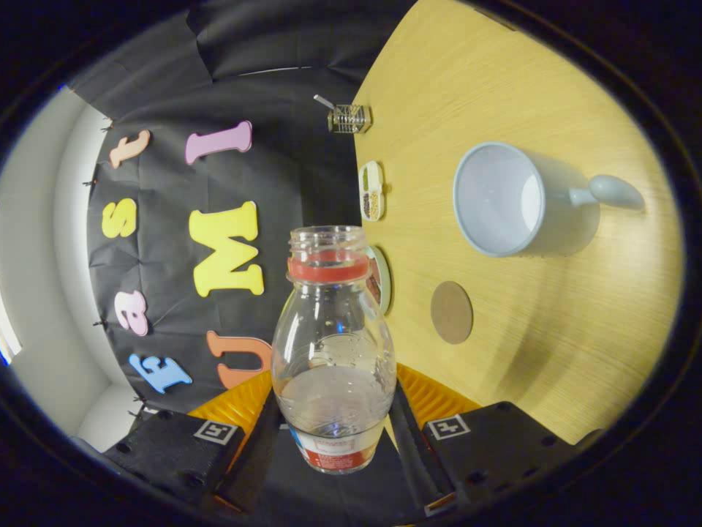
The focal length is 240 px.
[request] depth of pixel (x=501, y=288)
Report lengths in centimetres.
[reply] 22.7 cm
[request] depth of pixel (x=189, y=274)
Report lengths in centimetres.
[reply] 76.4 cm
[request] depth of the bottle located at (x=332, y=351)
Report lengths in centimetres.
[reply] 9.0 cm
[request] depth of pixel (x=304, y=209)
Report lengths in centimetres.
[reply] 79.0 cm
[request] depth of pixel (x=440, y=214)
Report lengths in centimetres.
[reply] 35.1 cm
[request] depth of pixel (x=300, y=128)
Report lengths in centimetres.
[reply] 76.0 cm
